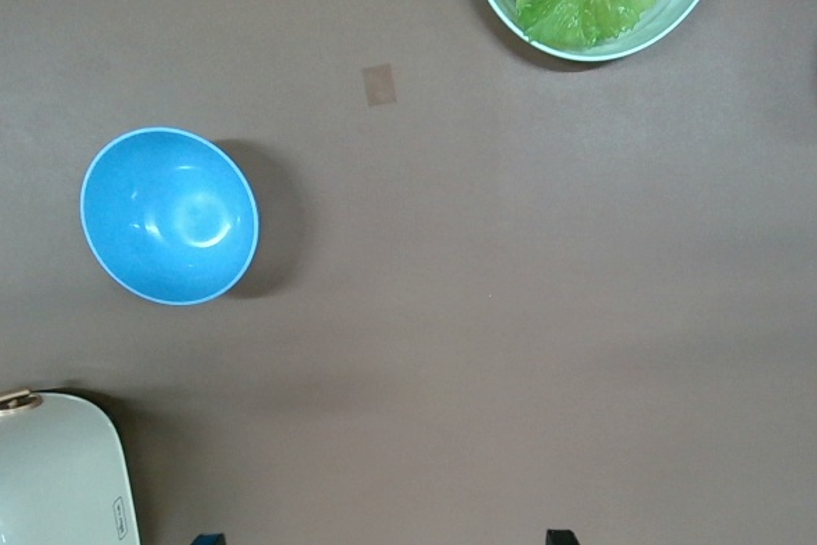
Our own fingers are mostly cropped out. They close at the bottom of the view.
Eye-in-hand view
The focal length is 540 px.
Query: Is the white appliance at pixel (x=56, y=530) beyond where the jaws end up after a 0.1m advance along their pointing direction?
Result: yes
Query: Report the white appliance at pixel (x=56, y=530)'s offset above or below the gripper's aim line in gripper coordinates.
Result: Move the gripper 0.108m down.
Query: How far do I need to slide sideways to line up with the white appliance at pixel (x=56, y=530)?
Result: Maybe 0.275m left.
